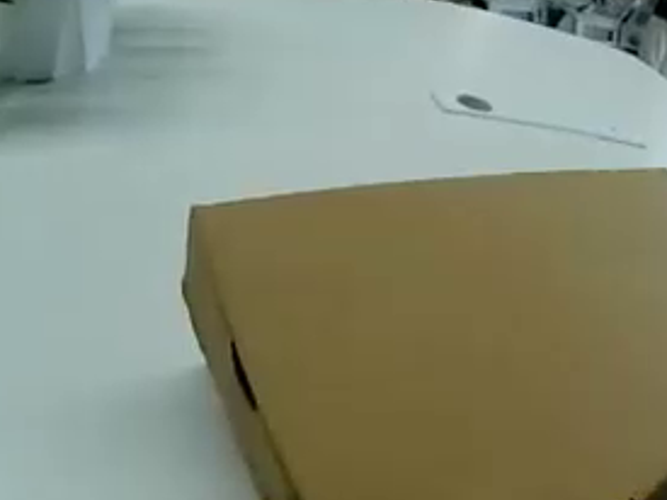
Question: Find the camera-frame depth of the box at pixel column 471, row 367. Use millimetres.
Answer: around 136mm

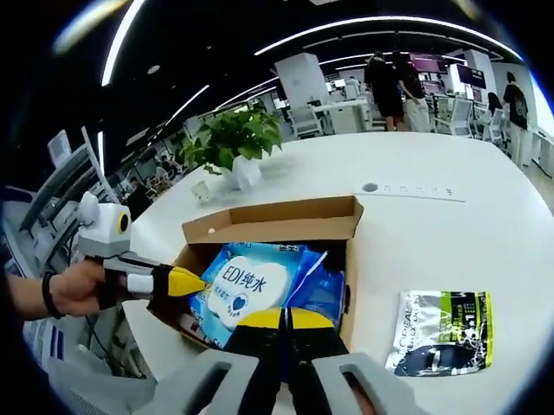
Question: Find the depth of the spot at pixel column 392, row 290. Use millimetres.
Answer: around 212mm

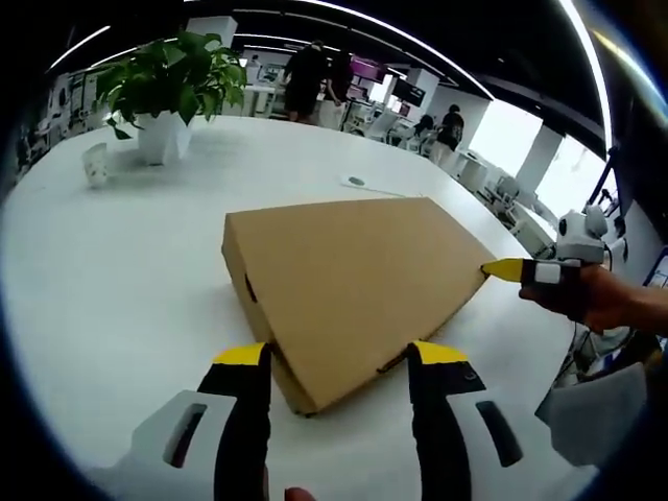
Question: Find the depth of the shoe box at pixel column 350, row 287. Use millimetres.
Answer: around 139mm

